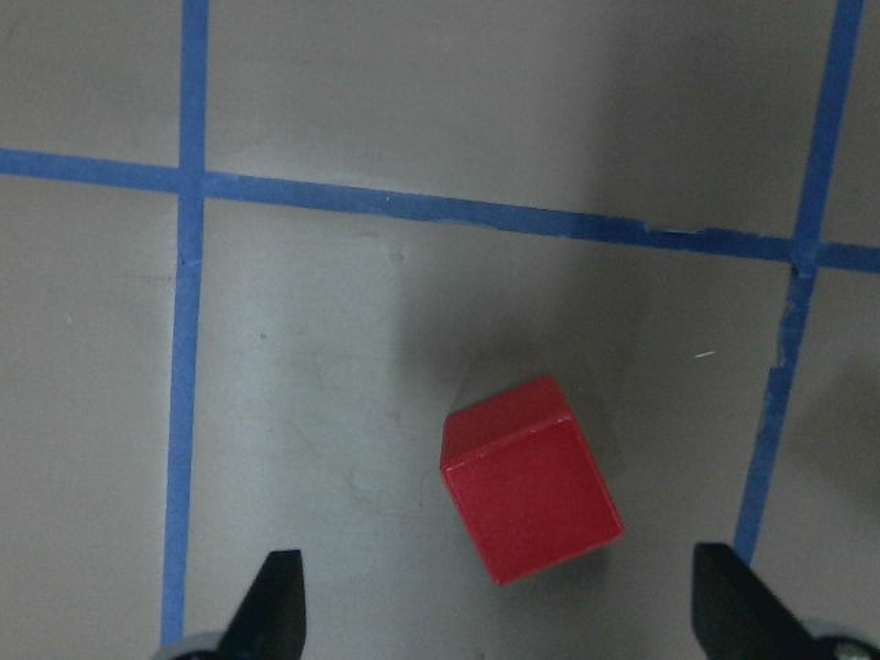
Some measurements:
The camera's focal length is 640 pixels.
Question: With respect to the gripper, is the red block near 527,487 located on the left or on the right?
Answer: Right.

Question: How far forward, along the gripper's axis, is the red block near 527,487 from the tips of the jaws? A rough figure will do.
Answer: 5 cm.

